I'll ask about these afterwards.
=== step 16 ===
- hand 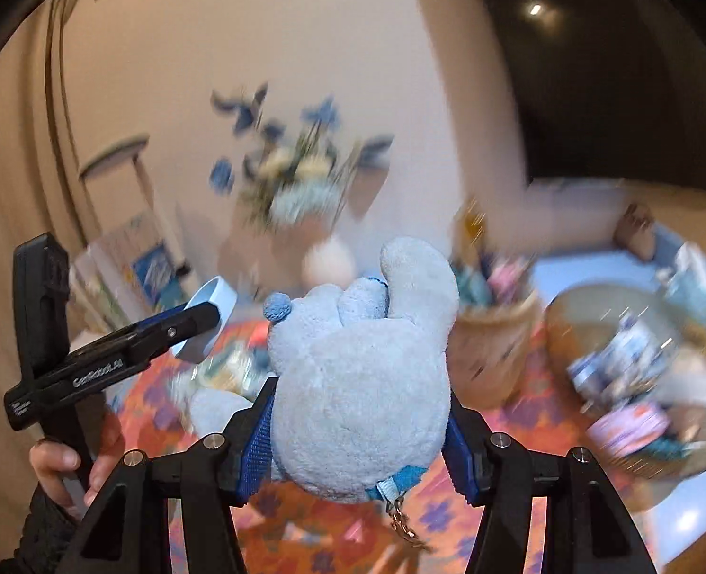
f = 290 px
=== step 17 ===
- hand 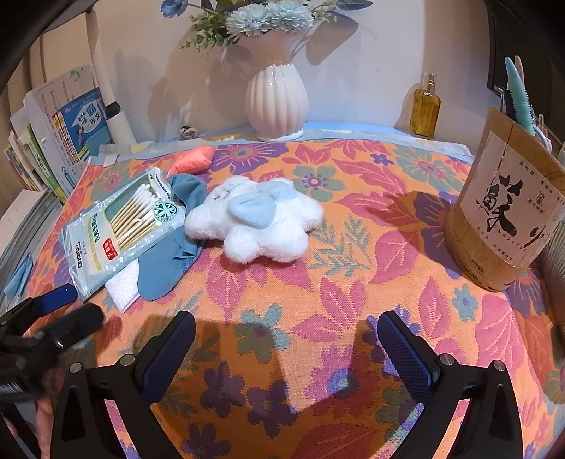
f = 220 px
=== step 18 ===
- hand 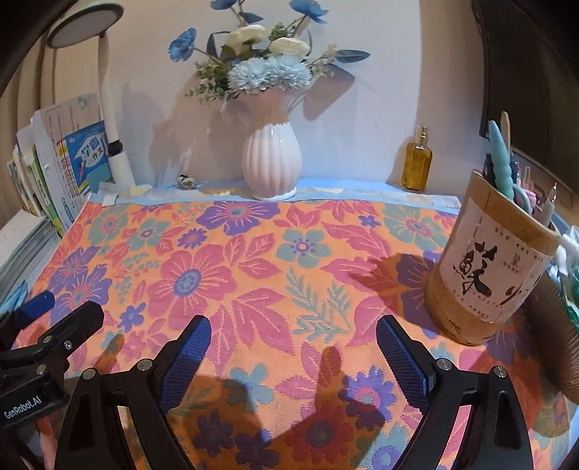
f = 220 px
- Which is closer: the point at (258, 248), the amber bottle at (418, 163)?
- The point at (258, 248).
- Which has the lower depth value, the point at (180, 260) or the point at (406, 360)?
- The point at (406, 360).
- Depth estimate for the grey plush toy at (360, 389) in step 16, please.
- ~8.5 centimeters.
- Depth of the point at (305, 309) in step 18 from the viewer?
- ~18.0 centimeters.
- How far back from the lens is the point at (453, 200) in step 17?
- ~18.5 centimeters.
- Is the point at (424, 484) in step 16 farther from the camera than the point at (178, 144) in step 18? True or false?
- False.
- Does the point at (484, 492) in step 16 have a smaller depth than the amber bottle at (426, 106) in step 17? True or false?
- True.
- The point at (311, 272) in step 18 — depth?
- ~21.2 centimeters.
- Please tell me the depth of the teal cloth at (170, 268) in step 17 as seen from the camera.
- ~15.0 centimeters.
